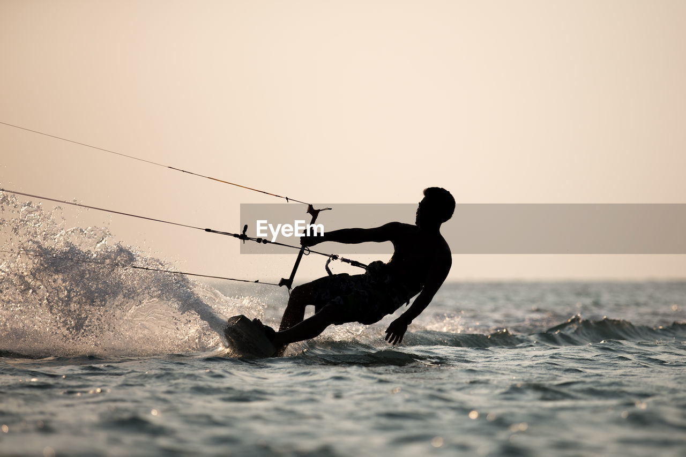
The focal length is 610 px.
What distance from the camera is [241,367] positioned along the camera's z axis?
588 cm

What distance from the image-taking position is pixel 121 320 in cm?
800

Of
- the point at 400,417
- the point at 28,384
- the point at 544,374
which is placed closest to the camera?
the point at 400,417

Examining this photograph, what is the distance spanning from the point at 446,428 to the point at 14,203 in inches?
271

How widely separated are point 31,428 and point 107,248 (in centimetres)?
511

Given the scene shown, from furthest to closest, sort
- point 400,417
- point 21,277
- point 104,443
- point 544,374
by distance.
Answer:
point 21,277 > point 544,374 > point 400,417 > point 104,443

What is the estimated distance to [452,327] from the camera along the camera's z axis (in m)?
13.9

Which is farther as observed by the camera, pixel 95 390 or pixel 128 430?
pixel 95 390

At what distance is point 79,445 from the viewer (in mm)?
3191

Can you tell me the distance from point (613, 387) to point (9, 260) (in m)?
7.14

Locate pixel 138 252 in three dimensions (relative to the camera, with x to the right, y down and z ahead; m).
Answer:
(-2.89, 0.33, 8.63)

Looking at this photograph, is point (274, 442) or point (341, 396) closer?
point (274, 442)

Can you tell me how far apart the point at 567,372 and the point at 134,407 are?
162 inches

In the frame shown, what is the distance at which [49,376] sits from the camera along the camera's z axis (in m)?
5.13

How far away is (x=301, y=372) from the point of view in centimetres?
575

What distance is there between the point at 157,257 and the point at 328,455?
20.7 ft

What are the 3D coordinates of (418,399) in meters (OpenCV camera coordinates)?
(0.55, 1.26, 4.50)

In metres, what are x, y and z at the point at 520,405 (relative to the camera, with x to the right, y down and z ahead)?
(1.27, 1.27, 4.38)

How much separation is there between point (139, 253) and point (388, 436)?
19.8 feet

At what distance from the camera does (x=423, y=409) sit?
13.7 feet

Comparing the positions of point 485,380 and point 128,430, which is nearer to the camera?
point 128,430

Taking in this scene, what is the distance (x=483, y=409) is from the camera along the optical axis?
4.26 metres

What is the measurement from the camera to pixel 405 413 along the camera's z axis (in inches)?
160
